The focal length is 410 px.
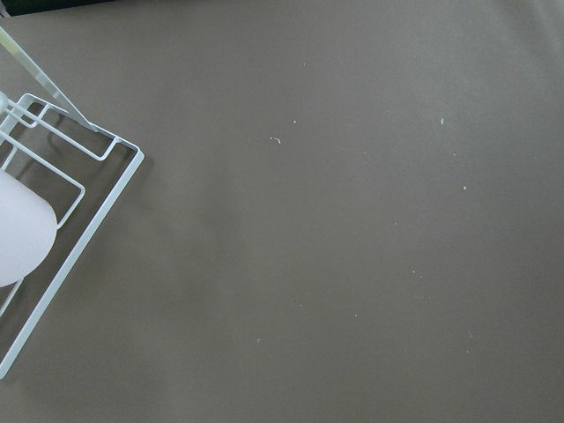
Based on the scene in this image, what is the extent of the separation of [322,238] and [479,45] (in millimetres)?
273

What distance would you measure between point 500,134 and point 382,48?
0.15 m

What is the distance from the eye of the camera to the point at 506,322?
356 mm

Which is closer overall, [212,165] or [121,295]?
[121,295]

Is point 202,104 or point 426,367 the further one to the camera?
point 202,104

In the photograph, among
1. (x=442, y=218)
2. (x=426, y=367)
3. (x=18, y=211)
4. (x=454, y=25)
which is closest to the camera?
(x=18, y=211)

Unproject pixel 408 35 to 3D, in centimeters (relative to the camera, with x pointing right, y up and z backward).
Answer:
(13.4, 18.9, -43.5)

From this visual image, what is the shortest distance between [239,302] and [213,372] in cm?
6.0

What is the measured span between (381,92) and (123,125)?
0.846ft

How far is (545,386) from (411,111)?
0.895 ft

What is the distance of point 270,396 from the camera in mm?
336

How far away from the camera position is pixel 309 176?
38.9cm

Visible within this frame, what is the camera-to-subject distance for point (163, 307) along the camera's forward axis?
353 mm

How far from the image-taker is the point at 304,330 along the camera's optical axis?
13.81 inches

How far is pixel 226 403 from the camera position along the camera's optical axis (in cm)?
33.4

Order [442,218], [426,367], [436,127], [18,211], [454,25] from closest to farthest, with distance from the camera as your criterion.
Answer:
[18,211]
[426,367]
[442,218]
[436,127]
[454,25]

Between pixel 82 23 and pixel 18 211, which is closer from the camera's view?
pixel 18 211

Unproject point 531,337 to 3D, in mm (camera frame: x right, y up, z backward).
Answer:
(216, -107, -353)

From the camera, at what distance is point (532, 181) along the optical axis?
1.288 feet

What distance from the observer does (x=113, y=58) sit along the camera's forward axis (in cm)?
42.0

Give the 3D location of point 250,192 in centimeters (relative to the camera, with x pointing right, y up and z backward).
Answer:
(-3.0, 2.0, -38.4)

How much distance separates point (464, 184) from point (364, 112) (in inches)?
4.69

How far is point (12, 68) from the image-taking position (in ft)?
1.36
